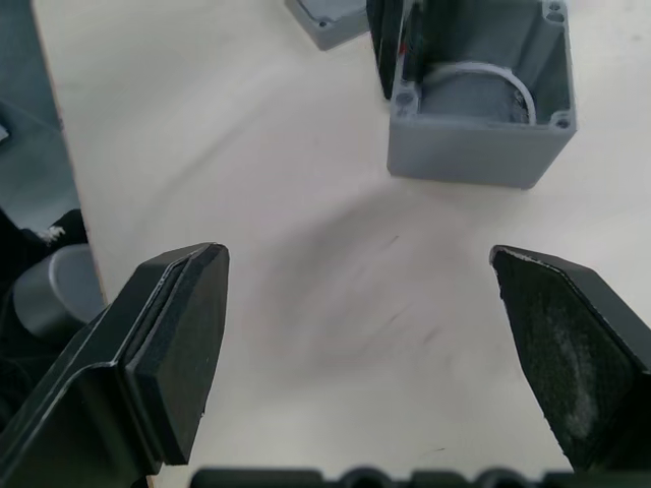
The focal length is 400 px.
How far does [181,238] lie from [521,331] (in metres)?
0.15

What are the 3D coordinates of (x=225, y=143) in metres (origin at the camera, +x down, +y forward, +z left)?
(-0.052, 0.210, 0.054)

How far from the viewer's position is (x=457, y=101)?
19.1 centimetres

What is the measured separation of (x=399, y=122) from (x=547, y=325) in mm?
102

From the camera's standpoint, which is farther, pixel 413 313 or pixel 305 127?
pixel 305 127

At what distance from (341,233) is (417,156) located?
0.05 metres

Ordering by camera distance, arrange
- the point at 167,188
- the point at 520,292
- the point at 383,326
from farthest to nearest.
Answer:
1. the point at 167,188
2. the point at 383,326
3. the point at 520,292

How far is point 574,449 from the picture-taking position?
0.230ft

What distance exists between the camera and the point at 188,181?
0.668 ft

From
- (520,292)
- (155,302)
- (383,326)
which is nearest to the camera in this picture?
(155,302)

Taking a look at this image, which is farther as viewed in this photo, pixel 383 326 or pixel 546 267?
pixel 383 326

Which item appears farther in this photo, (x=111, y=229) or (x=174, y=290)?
(x=111, y=229)

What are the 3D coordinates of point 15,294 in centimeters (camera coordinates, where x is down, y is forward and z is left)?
(5.2, 39.4, 31.2)

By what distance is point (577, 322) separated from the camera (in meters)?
0.07

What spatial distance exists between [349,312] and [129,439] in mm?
109

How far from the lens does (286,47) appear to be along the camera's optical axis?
236mm

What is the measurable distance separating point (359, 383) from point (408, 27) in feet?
0.46

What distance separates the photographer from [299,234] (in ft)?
0.60

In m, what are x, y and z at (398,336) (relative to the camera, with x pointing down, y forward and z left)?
(0.037, 0.157, -0.028)

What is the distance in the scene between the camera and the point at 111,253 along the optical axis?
0.19 meters

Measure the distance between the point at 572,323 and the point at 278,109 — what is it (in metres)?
0.18

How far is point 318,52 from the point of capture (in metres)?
0.23

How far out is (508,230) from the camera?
170 millimetres
